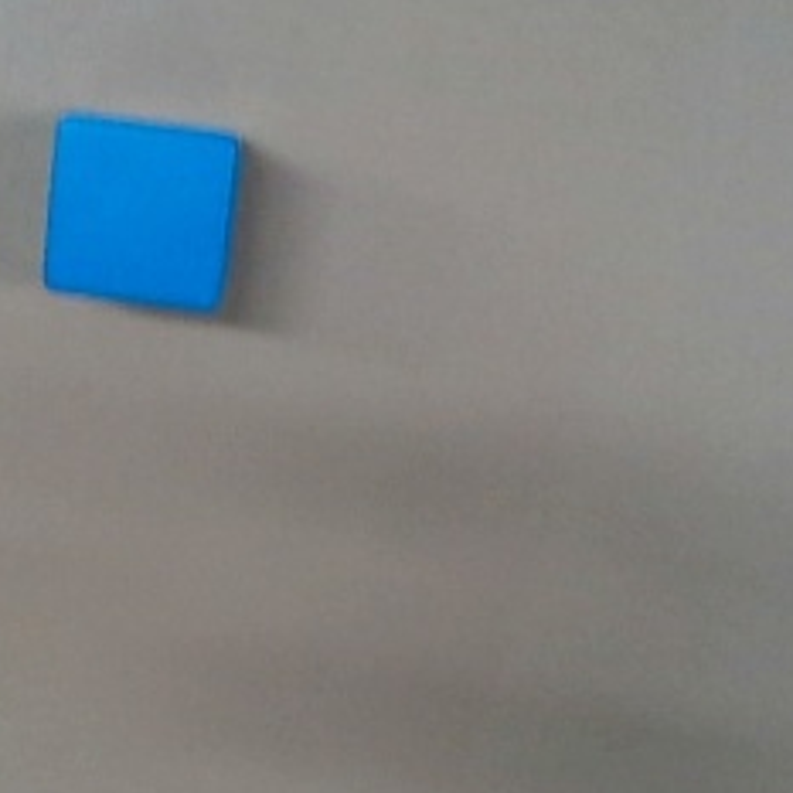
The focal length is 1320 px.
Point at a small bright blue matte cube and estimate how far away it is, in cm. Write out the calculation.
Location: (141, 199)
Edge pixels: (50, 200), (232, 225)
Span in pixels = √((232 - 50)² + (225 - 200)²) = 184 px
Real span ≈ 5.0 cm
Distance = focal length · real span / span in pixels = 1320 · 5.0 / 184 = 35.9 cm
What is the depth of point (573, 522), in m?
0.432
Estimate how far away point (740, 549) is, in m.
0.434
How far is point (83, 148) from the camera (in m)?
0.354
